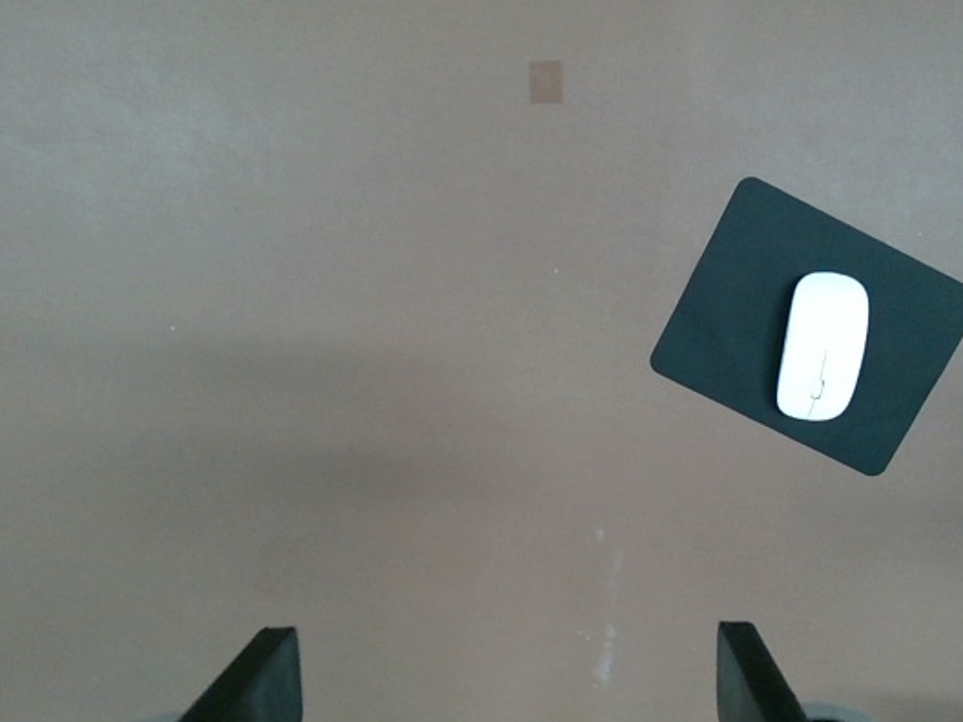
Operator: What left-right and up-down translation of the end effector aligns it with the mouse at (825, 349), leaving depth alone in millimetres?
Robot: Move 210 mm right and 46 mm up to align with the mouse at (825, 349).
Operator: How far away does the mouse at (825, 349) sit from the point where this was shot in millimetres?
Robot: It's about 526 mm away.
